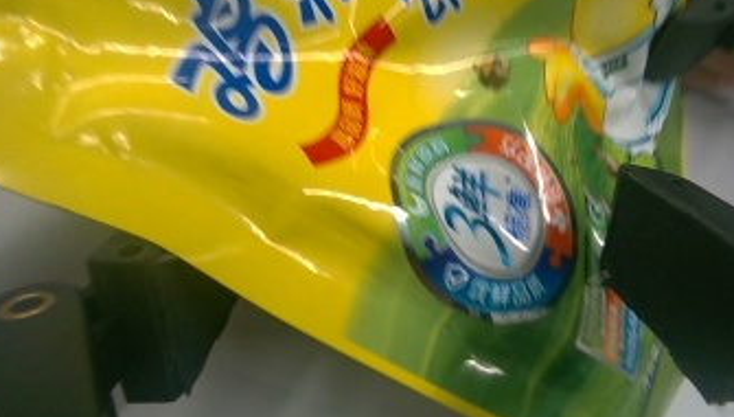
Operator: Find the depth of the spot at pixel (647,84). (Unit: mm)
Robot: Roughly 119 mm.
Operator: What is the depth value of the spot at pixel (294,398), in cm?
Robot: About 10.5 cm from the camera.
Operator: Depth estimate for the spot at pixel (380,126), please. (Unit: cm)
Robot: It's about 8.6 cm away.
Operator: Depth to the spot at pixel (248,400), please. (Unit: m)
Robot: Maybe 0.102 m.
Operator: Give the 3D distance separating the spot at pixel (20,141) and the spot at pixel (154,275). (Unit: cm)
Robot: I get 2.6 cm.
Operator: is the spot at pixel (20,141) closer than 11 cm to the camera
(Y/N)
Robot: Y
